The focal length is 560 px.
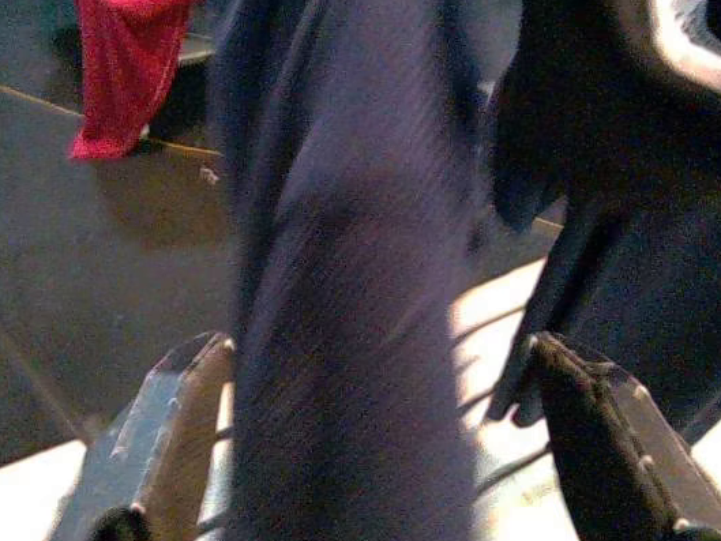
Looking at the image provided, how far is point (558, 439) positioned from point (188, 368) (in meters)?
0.064

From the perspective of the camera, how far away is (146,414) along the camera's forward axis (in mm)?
78

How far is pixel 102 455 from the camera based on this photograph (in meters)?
0.072

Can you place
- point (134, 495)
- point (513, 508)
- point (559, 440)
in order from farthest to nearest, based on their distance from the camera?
point (513, 508) → point (559, 440) → point (134, 495)

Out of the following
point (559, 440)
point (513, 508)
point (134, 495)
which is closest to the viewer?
point (134, 495)

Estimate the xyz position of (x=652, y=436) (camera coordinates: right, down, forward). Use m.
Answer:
(0.040, 0.023, 0.077)

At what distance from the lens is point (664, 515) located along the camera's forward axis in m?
0.068

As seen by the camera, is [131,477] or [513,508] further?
[513,508]

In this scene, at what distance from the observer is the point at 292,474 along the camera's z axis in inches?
3.20

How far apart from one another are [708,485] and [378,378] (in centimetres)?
4.3

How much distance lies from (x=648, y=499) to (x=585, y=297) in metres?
0.527

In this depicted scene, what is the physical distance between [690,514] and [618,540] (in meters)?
0.012

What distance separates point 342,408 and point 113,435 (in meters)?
0.032

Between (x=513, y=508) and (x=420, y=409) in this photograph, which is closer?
(x=420, y=409)

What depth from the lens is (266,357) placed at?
3.25 inches

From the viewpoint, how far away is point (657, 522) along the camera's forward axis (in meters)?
0.068

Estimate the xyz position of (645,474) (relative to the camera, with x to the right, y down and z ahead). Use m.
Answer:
(0.037, 0.026, 0.073)

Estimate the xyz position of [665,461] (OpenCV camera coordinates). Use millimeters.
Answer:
(40, 25, 74)

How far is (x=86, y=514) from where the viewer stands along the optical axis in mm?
63

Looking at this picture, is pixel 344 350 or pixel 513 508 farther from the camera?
pixel 513 508

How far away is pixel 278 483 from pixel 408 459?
0.021 m

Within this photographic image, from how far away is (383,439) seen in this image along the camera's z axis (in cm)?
7.5

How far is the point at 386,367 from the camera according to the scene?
80 millimetres
